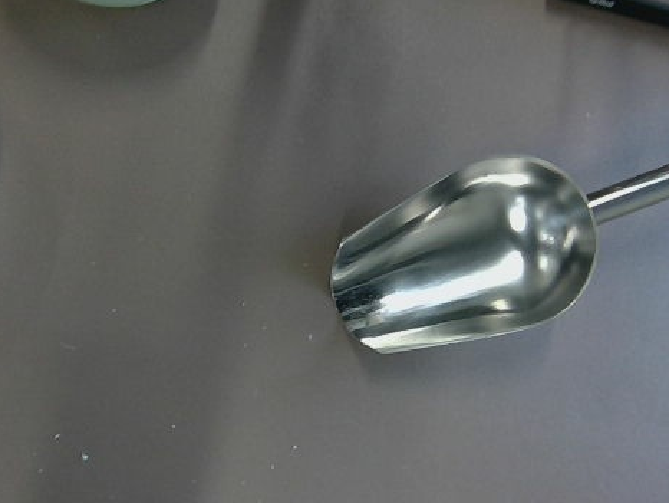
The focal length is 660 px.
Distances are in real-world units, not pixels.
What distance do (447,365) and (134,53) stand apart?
268 mm

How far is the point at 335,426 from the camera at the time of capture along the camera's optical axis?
1.244 ft

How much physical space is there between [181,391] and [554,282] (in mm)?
220

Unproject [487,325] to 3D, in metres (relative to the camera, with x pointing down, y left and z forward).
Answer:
(0.042, -0.086, 0.377)

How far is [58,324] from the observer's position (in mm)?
374

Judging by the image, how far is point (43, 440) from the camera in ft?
1.19

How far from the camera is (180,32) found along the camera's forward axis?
413mm

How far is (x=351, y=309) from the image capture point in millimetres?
384

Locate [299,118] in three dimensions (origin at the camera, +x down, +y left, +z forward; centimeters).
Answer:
(-8.2, 2.2, 41.0)

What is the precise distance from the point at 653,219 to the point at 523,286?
0.356 ft

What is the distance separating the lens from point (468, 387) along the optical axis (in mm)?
391

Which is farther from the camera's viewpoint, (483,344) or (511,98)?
(511,98)

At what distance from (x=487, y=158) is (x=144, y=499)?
0.936ft

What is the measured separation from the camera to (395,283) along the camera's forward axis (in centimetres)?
37.9

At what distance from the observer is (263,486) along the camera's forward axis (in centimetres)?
36.9

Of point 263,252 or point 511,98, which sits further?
point 511,98

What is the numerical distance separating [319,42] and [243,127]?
7.3 centimetres

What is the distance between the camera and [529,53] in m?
0.43

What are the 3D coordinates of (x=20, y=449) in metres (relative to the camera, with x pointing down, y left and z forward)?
(0.110, 0.174, 0.360)

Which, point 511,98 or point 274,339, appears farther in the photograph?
point 511,98

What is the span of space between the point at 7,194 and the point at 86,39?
4.19 inches

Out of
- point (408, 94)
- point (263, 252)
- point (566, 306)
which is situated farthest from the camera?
point (408, 94)

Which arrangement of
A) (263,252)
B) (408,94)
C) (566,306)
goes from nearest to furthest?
(566,306) < (263,252) < (408,94)
